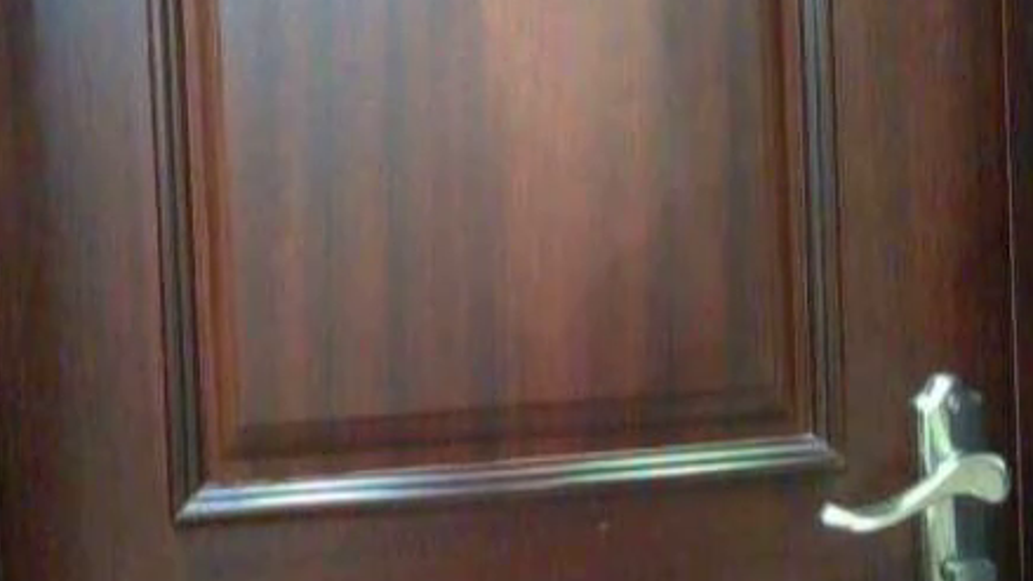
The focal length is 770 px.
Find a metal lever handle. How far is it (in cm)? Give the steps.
Pixel: (968, 476)
Edge pixels: (819, 516), (1007, 472)
Size in pixels = √((1007 - 819)² + (516 - 472)²) = 193 px
Real size ≈ 12.0 cm
Depth = focal length · real size / size in pixels = 770 · 12.0 / 193 = 47.9 cm
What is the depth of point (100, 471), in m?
0.538
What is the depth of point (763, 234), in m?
0.539
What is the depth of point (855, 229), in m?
0.537
